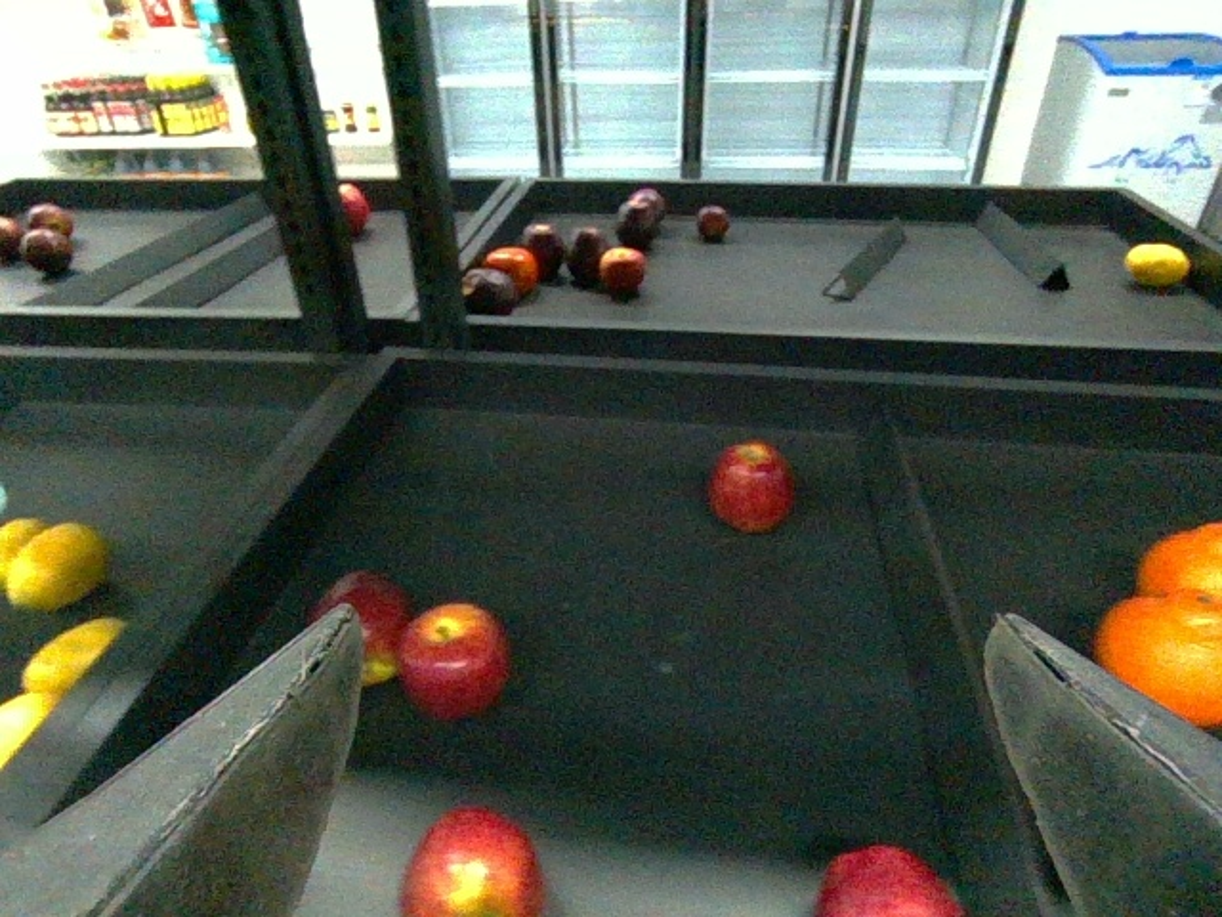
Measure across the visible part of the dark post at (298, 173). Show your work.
Physical span ≈ 7.7 cm
Endpoints: (265, 182), (333, 165)
Span in the image = √((333 − 265)² + (182 − 165)²) = 70 px
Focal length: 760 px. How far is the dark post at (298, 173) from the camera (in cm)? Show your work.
Depth = focal length × physical span ÷ span in the image = 760 × 7.7 ÷ 70 = 83.6 cm
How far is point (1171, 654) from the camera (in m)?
0.50
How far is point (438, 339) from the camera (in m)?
0.97
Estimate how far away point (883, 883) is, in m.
0.39
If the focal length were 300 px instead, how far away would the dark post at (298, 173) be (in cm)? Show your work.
Depth = focal length × physical span ÷ span in the image = 300 × 7.7 ÷ 70 = 33.0 cm
